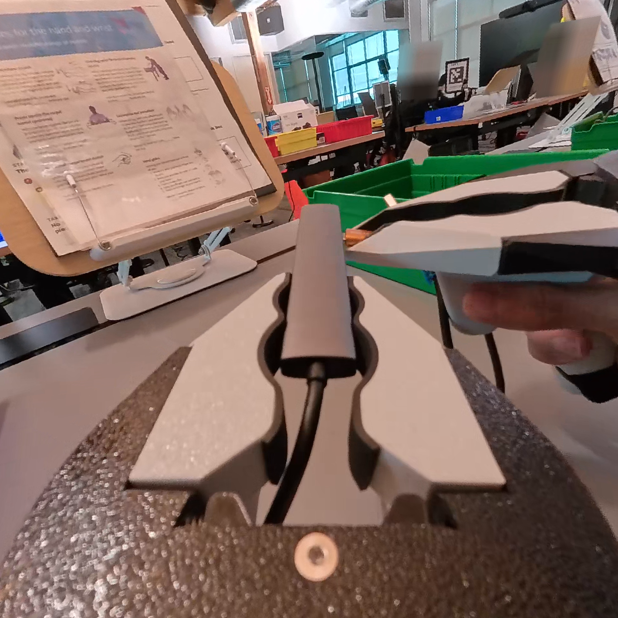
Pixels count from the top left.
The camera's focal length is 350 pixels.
(1) What's the camera's distance to the grey USB hub near (317, 242)?
Solution: 5.7 in
(2) Give me the depth of the document stand near (263, 199).
Solution: 20.1 in
(3) How much is the distance from the surface at (250, 315) to the document stand near (263, 199)?
Solution: 17.0 in
